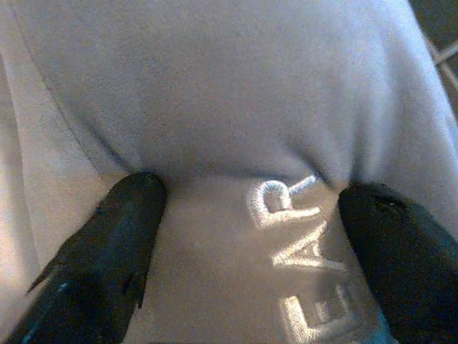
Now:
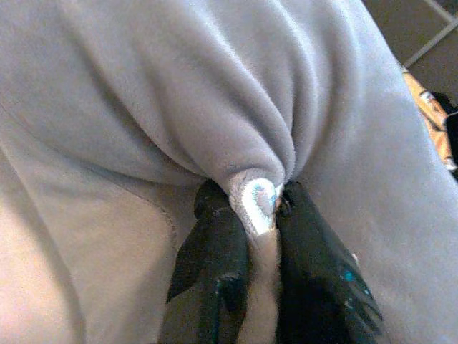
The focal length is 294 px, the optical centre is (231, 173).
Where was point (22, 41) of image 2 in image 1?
out of view
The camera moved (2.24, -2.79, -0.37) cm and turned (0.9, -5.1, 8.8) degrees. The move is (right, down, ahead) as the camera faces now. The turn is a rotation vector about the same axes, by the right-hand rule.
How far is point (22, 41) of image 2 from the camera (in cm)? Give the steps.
Same point in image 1: out of view, so can't triangulate
Depth by eye ≈ 7.2 cm
